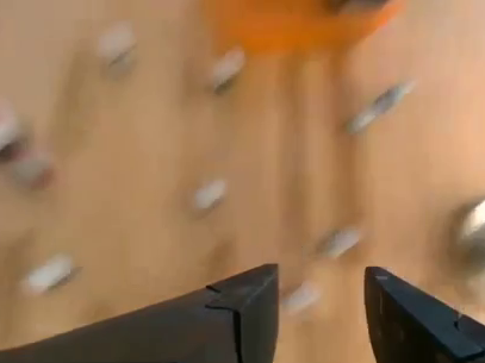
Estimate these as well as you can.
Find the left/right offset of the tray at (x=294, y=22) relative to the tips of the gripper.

left: 0.3 inches

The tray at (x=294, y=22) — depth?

approximately 14.8 inches

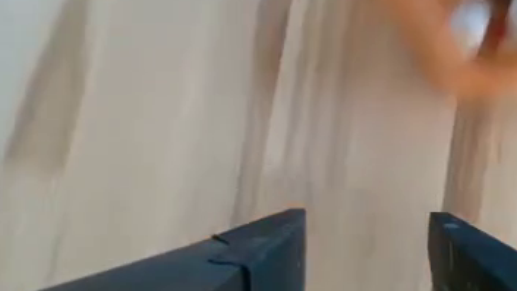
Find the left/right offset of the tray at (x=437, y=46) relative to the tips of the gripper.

right: 1.6 inches

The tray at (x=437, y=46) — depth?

approximately 9.0 inches

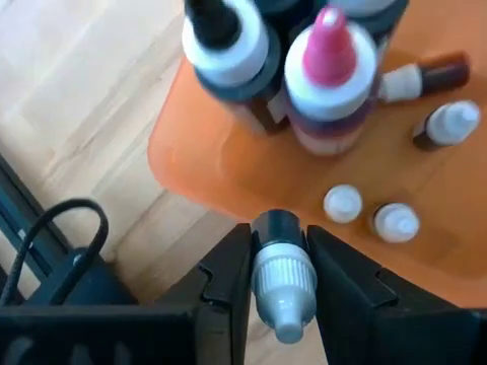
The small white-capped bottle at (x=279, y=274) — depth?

approximately 3.1 inches

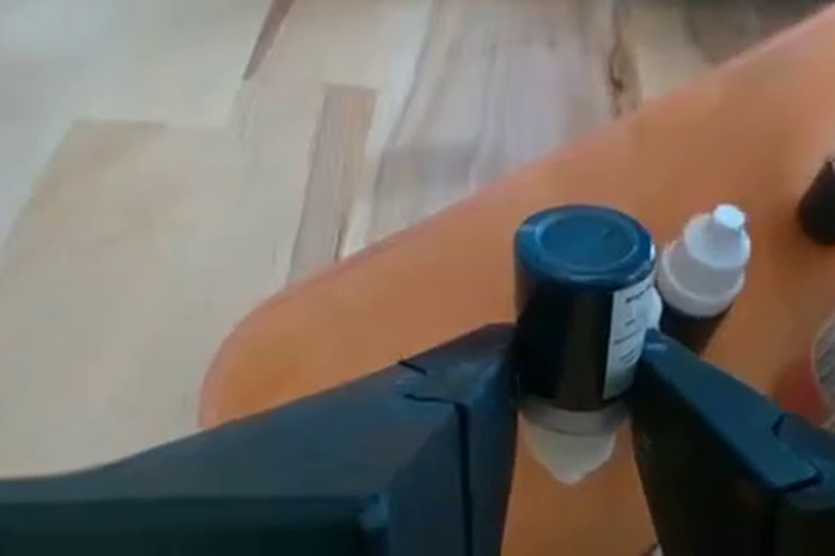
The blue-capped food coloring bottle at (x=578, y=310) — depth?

approximately 3.3 inches

